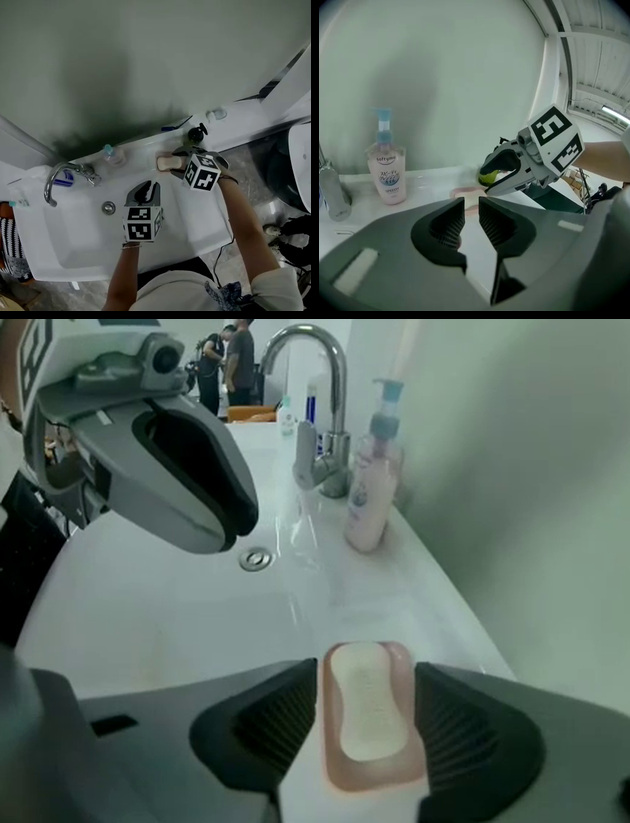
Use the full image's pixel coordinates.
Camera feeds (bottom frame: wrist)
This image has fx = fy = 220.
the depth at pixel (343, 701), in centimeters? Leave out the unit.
15.8
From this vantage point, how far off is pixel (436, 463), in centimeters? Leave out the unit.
36.2
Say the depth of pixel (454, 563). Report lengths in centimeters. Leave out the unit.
36.0
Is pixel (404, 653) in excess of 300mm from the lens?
Nope
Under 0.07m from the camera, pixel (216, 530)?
Nope
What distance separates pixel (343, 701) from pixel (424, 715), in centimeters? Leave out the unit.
9.1
